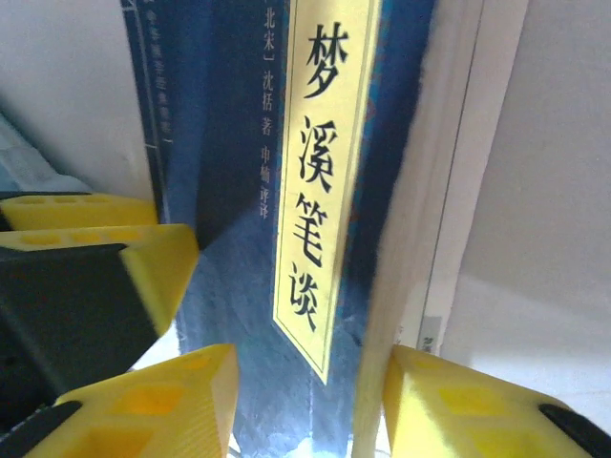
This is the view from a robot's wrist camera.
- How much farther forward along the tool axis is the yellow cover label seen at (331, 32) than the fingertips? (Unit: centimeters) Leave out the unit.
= 1.3
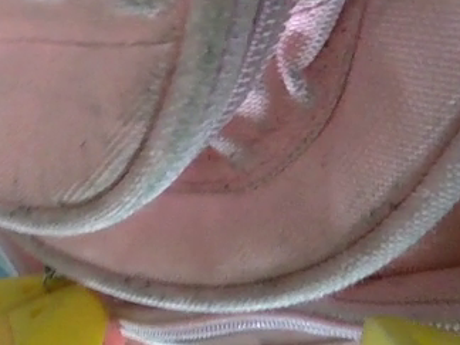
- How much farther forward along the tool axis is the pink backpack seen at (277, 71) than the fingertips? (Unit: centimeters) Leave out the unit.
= 2.7
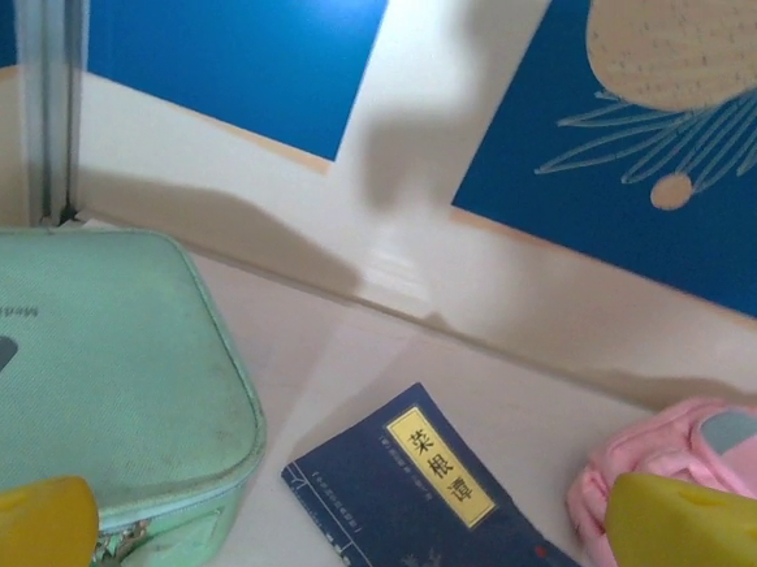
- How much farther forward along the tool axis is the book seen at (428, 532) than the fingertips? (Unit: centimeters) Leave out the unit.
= 17.1
